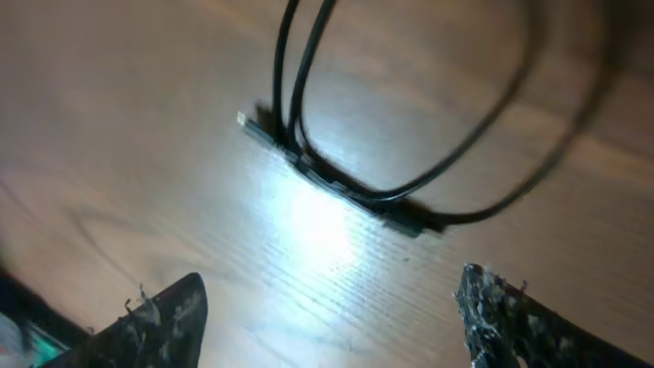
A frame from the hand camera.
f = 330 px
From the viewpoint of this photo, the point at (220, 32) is 7.8in away.
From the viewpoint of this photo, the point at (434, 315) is 8.6in away.
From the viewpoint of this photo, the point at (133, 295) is 12.9in away.
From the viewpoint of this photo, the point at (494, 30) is 6.0in away.
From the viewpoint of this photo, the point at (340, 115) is 7.6in away.
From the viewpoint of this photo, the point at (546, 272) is 7.3in away.
